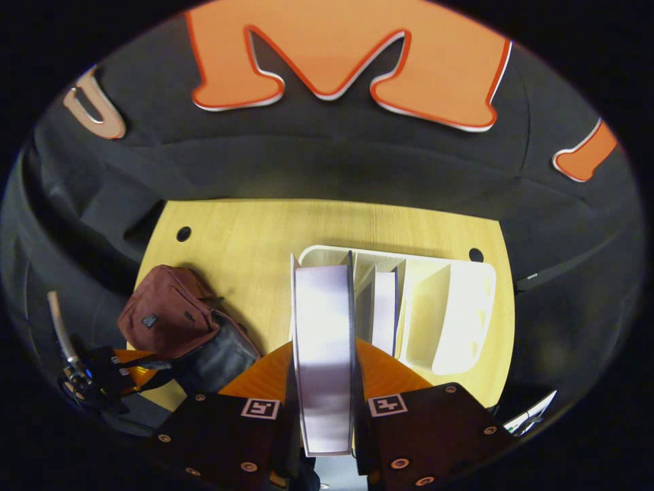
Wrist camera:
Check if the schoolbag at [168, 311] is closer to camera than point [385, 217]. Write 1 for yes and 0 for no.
1

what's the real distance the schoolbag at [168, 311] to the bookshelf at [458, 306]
22.6 inches

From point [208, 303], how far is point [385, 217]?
19.2 inches

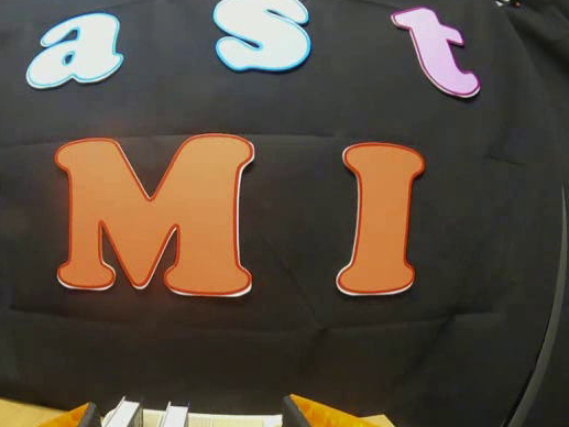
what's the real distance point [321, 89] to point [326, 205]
9.7 inches

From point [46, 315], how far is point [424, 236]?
29.8 inches

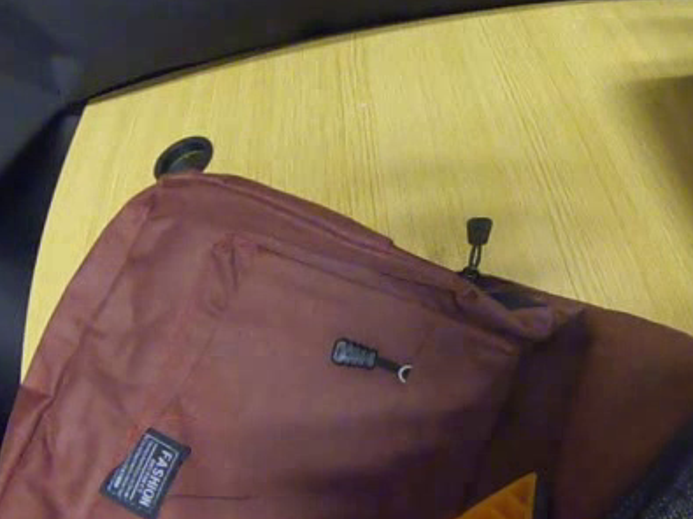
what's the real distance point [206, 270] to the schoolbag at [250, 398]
3.0 inches

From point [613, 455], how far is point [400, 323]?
6.9 inches

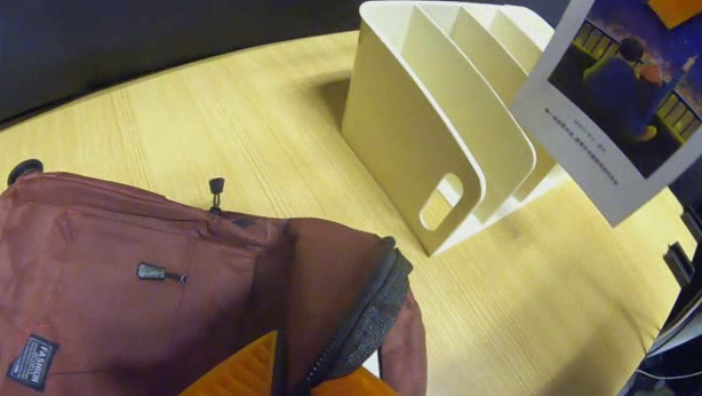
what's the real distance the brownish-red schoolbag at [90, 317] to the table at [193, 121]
12.7 inches

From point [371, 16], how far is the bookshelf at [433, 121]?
6.2 inches

